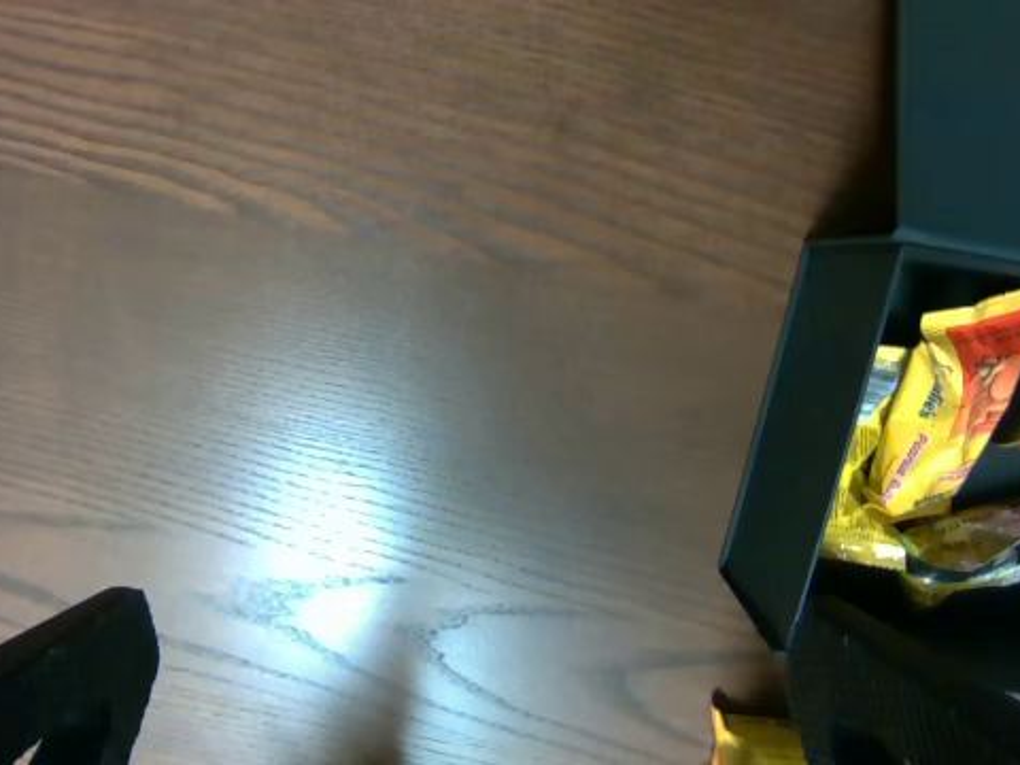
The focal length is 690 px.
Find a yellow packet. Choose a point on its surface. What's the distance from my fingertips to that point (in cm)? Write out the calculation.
Where the fingertips would meet: at (457, 627), depth ≈ 9.5 cm
Yellow packet: at (963, 368), depth ≈ 29.4 cm
Forward = object depth − fingertip depth = 29.4 − 9.5 = 19.9 cm
Right of the fingertips ≈ 21.5 cm
Down from the fingertips ≈ -4.0 cm
Total distance = √(forward² + right² + down²) = √(19.9² + 21.5² + (-4.0)²) = 29.6 cm
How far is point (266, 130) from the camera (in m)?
0.35
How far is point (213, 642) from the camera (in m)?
0.40
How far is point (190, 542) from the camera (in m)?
0.39
